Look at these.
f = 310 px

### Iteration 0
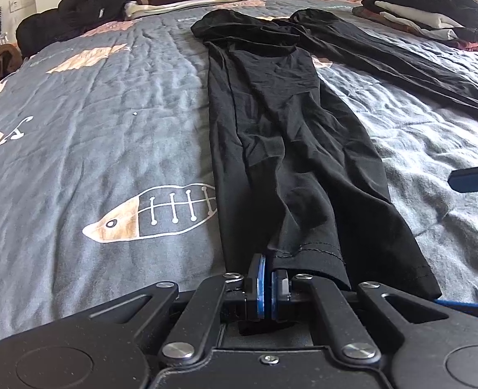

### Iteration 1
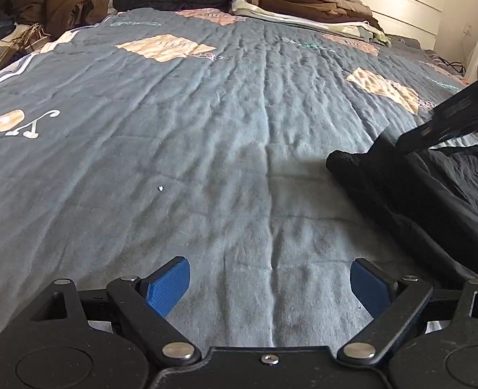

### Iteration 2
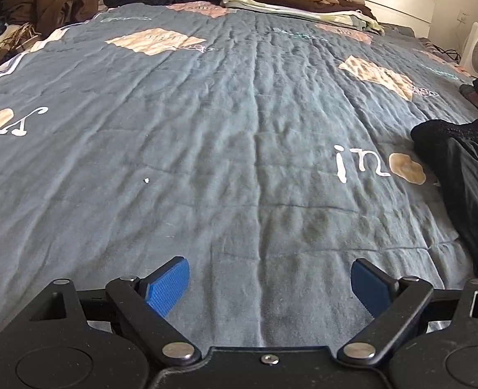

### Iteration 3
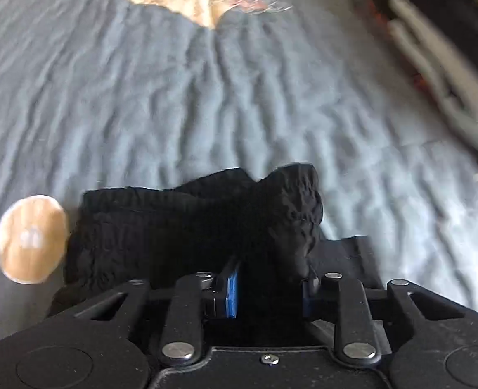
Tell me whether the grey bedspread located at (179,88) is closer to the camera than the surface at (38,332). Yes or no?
no
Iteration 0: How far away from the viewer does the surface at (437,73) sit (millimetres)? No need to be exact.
Roughly 421 millimeters from the viewpoint.
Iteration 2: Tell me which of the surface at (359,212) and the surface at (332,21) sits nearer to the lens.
The surface at (359,212) is nearer the lens.
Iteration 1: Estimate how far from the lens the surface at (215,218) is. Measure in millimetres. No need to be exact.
It's roughly 263 millimeters from the lens.
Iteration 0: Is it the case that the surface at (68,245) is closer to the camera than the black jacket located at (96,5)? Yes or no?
yes
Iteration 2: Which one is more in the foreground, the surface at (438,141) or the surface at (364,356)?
The surface at (364,356) is in front.
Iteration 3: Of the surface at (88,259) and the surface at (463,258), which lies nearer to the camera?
The surface at (88,259), by the look of it.
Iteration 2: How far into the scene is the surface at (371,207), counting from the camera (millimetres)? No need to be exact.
Estimated at 290 millimeters.
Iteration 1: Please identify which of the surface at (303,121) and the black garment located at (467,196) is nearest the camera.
It looks like the black garment located at (467,196) is nearer.
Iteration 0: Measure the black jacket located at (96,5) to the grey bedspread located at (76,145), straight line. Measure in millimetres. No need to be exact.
approx 1080 millimeters
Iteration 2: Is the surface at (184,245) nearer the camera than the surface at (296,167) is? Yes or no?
yes
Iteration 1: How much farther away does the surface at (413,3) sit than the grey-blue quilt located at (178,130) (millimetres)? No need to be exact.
Something like 931 millimeters.
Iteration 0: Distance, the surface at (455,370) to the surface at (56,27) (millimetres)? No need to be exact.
1450 millimeters
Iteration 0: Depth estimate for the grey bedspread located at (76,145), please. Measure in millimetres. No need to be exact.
Around 311 millimeters.
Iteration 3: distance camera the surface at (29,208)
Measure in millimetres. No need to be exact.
175 millimeters.
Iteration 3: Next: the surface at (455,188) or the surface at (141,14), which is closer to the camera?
The surface at (455,188) is closer.
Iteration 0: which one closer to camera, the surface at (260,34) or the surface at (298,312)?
Should be the surface at (298,312).
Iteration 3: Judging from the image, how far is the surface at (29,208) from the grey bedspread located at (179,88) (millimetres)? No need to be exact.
Looks like 166 millimeters.
